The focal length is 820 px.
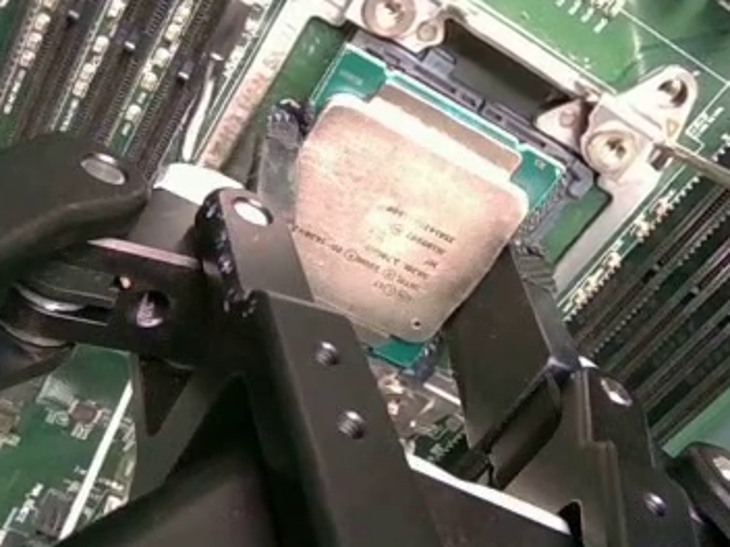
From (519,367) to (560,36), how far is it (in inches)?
2.26

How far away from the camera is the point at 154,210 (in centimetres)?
11.6

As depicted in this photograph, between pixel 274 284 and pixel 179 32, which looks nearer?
pixel 274 284

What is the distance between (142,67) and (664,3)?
90 millimetres

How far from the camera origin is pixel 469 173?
140 millimetres

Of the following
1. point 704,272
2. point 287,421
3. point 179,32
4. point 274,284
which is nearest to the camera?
point 287,421

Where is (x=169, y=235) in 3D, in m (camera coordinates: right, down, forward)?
(-0.027, -0.005, 0.113)

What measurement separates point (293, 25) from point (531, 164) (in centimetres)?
4.9

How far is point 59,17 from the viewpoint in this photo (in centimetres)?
13.6

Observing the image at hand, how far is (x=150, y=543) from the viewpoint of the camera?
0.066 m

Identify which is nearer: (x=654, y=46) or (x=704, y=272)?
(x=654, y=46)

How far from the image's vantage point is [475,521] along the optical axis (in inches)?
3.40

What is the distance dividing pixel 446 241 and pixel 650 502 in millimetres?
62

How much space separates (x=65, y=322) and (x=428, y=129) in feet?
0.225

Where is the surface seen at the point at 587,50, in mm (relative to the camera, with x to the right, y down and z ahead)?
(38, -38, 142)

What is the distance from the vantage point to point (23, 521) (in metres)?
0.206

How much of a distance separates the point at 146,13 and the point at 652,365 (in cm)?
12.3

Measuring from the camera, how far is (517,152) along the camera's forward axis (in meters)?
0.142

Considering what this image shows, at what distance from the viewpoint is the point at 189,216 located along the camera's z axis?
0.119 metres

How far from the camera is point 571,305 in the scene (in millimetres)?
169

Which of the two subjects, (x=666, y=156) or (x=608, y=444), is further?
(x=666, y=156)

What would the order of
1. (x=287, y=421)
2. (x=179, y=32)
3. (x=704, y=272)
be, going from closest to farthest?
(x=287, y=421), (x=179, y=32), (x=704, y=272)

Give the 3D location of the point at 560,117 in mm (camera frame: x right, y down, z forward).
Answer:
(35, -28, 146)
